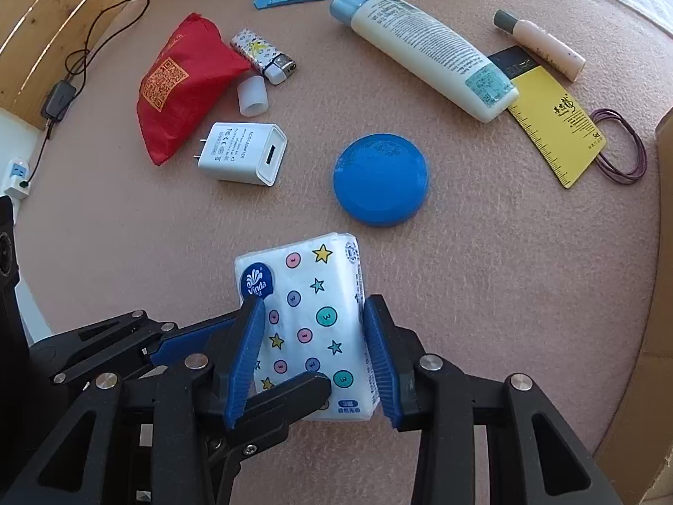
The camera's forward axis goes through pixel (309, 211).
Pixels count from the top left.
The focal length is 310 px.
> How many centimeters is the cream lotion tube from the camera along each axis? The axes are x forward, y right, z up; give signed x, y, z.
(14.8, 6.5, 9.8)
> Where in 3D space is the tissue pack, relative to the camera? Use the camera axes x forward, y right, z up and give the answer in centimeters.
(11.2, 0.0, -3.7)
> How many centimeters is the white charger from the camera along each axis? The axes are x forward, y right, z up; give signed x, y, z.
(17.3, -4.0, 4.0)
